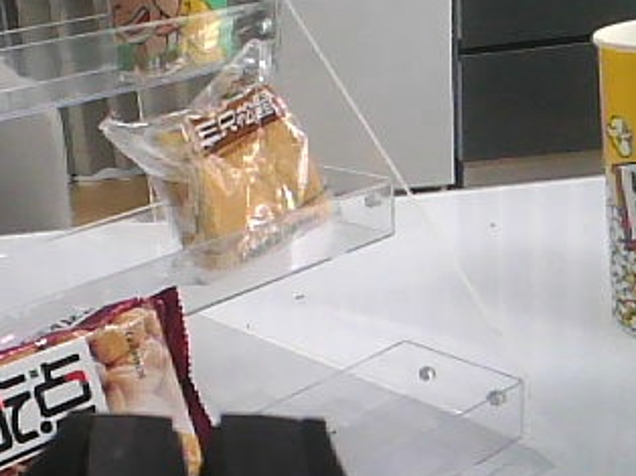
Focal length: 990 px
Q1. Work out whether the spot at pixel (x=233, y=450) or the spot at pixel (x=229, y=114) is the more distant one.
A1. The spot at pixel (x=229, y=114).

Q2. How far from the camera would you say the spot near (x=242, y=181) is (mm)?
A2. 484 millimeters.

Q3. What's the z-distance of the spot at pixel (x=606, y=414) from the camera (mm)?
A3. 543 millimeters.

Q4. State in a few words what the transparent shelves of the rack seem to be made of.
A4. Clear acrylic plastic

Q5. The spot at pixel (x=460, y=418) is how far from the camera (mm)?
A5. 547 millimeters.

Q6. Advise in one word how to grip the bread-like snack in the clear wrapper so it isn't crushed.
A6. Gently

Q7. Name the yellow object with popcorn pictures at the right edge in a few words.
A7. A paper cup or tub

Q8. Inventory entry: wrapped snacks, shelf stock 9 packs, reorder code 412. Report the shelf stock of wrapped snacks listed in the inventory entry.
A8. The shelf stock of wrapped snacks is 9 packs.

